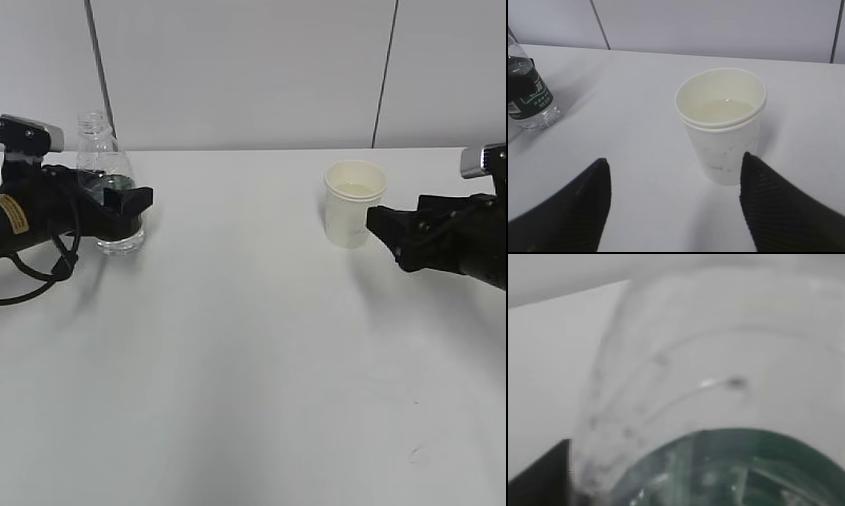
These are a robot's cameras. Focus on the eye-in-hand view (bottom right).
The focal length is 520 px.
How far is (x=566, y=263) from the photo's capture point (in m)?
0.308

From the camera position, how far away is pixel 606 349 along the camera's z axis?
274 mm

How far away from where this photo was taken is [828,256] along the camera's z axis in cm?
35.1

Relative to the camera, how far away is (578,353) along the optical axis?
268mm

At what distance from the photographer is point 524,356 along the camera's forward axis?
26.5cm

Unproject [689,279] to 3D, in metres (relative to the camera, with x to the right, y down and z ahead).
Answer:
(0.008, -0.063, 0.325)

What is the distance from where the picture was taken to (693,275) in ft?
1.071

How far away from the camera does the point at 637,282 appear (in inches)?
12.66

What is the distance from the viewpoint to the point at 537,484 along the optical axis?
100 millimetres

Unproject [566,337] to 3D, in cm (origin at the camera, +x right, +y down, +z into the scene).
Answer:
(-5.6, -2.2, 27.7)

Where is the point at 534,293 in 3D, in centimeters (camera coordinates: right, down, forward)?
(-8.2, -5.0, 31.2)

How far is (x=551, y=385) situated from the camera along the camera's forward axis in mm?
250
